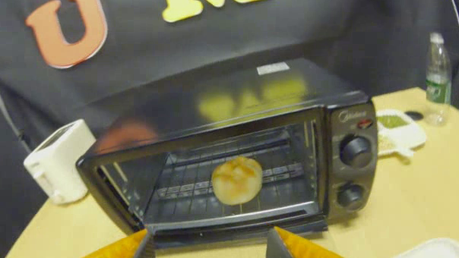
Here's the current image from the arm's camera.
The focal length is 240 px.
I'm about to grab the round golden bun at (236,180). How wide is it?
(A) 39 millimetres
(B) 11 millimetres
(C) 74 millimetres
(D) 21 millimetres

(C) 74 millimetres

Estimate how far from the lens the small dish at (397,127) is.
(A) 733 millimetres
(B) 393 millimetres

(B) 393 millimetres

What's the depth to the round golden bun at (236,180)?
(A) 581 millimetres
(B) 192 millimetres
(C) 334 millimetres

(C) 334 millimetres

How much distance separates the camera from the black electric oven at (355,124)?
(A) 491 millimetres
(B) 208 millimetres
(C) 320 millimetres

(B) 208 millimetres

